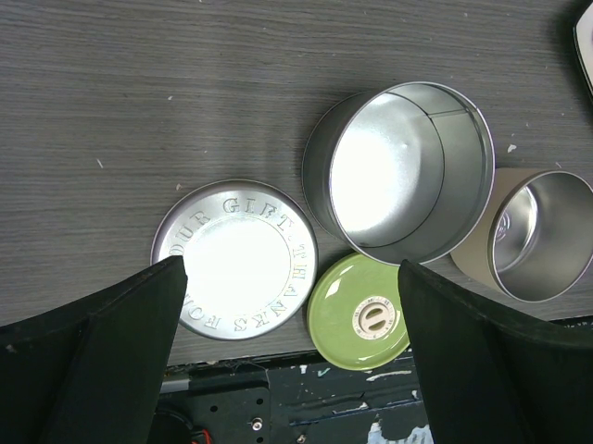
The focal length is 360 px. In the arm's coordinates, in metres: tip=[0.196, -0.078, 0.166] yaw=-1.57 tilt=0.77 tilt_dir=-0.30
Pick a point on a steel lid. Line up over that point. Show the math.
Steel lid: pixel (242, 235)
Going straight down, the gripper lands at: (244, 218)
Error right in the image ~ -0.001 m
Error up in the image ~ -0.014 m
Image right, in the arm's axes = (cos(yaw), sin(yaw)) = (cos(-1.57), sin(-1.57)) = (0.001, -1.000)
Image up, in the arm's axes = (-sin(yaw), cos(yaw)) = (1.000, 0.001)
Move = error right * image right + error up * image up = -0.001 * (0.001, -1.000) + (-0.014) * (1.000, 0.001) = (-0.014, 0.001) m
Goal = tip + move = (0.196, -0.078) + (-0.014, 0.001) = (0.182, -0.077) m
Distance to move = sqrt((-0.014)**2 + 0.001**2) = 0.014 m
Lined up already (within 0.02 m)? 0.014 < 0.02, so yes
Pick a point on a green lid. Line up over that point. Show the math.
Green lid: pixel (355, 319)
Going straight down, the gripper lands at: (244, 218)
Error right in the image ~ 0.101 m
Error up in the image ~ -0.096 m
Image right, in the arm's axes = (cos(yaw), sin(yaw)) = (cos(-1.57), sin(-1.57)) = (0.001, -1.000)
Image up, in the arm's axes = (-sin(yaw), cos(yaw)) = (1.000, 0.001)
Move = error right * image right + error up * image up = 0.101 * (0.001, -1.000) + (-0.096) * (1.000, 0.001) = (-0.096, -0.101) m
Goal = tip + move = (0.196, -0.078) + (-0.096, -0.101) = (0.100, -0.179) m
Distance to move = sqrt((-0.096)**2 + (-0.101)**2) = 0.139 m
Lined up already (within 0.02 m)? 0.139 >= 0.02, so no
